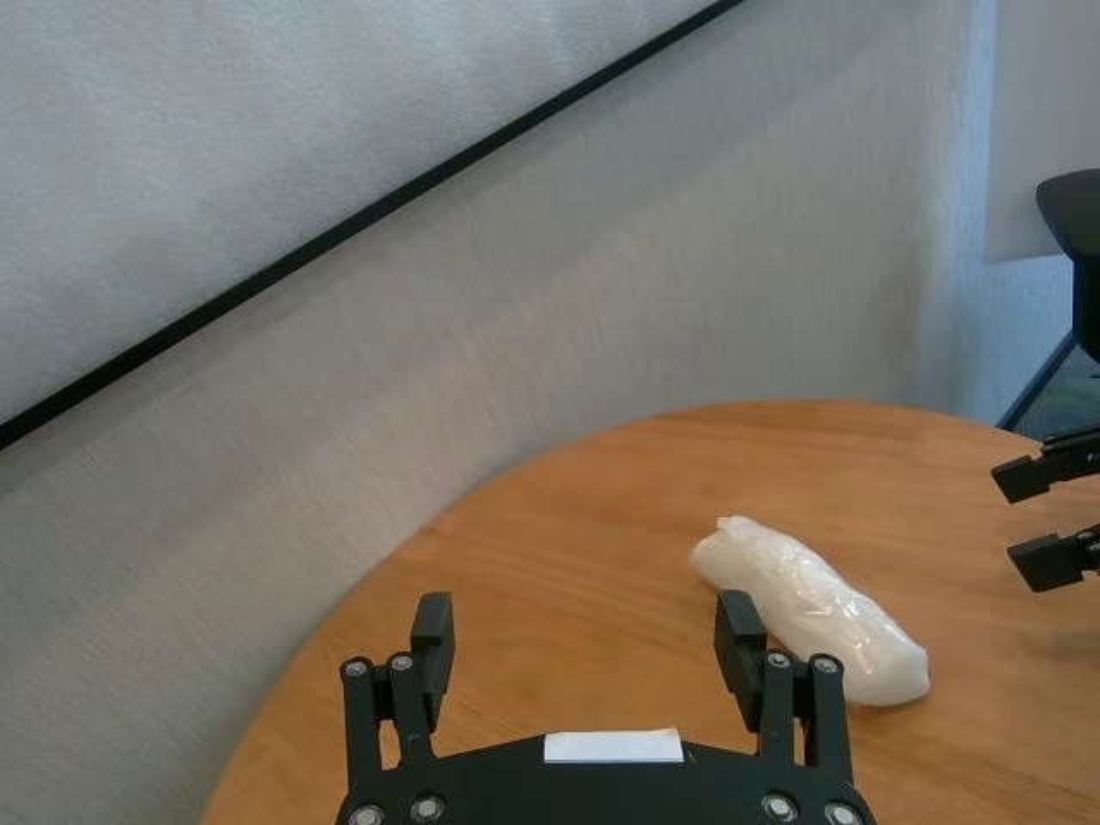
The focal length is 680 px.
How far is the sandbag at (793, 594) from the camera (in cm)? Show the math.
Physical size ~ 13.2 cm
Endpoints: (715, 529), (918, 699)
Size in the image = sqrt((918 - 715)**2 + (699 - 529)**2) = 265 px
Depth = focal length * physical size / size in the image = 680 * 13.2 / 265 = 33.9 cm
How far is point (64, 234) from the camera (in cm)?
36.3
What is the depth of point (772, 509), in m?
0.445
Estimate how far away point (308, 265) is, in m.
0.467
